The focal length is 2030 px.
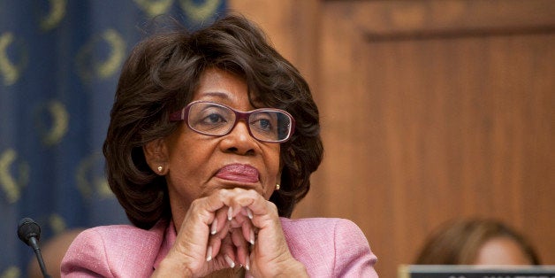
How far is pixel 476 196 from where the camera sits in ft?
23.3

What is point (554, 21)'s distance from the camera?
7.08 meters

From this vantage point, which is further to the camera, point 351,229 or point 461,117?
point 461,117

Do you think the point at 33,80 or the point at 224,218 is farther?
the point at 33,80

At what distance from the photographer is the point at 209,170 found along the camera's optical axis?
4255 mm

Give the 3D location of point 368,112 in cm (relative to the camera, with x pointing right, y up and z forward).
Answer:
(32, 9, 721)

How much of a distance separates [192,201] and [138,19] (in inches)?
106

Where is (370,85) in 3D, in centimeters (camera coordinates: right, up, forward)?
(33, 19, 721)

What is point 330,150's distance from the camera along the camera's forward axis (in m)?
7.18

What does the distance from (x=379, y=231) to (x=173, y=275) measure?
3.18m

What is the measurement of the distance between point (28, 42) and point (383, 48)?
4.13 ft

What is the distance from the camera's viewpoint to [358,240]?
4.46 meters

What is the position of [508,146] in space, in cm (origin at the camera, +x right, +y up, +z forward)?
(81, -3, 713)

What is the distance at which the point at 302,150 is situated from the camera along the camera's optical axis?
186 inches

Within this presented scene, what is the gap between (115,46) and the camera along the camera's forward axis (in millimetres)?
7026

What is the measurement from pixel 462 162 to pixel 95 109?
130cm

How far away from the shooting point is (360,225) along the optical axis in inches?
281

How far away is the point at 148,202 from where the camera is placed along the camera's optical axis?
4.66 m

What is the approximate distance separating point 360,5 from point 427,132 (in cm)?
52

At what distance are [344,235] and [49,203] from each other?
2.92 m
